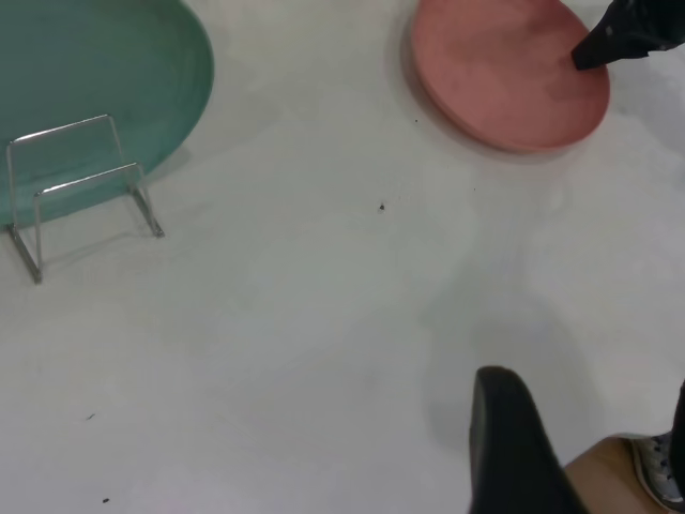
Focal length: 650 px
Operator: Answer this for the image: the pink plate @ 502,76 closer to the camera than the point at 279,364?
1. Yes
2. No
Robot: 2
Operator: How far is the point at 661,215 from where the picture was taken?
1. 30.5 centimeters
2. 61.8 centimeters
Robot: 2
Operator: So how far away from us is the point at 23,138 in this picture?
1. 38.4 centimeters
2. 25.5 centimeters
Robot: 1
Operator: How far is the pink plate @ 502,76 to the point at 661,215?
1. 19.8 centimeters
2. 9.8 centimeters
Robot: 1
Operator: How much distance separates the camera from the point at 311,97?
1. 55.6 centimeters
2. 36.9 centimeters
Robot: 1
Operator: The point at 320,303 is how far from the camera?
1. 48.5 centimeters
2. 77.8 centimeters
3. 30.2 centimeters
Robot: 1
